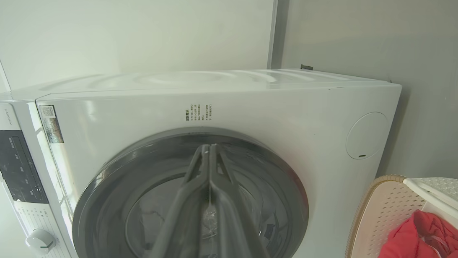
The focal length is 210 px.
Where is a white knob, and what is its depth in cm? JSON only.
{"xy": [40, 241], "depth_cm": 45.1}
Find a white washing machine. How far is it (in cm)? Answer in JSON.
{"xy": [94, 137], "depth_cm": 37.1}
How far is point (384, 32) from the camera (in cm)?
48.4
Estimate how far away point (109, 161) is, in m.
0.390
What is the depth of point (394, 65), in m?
0.465
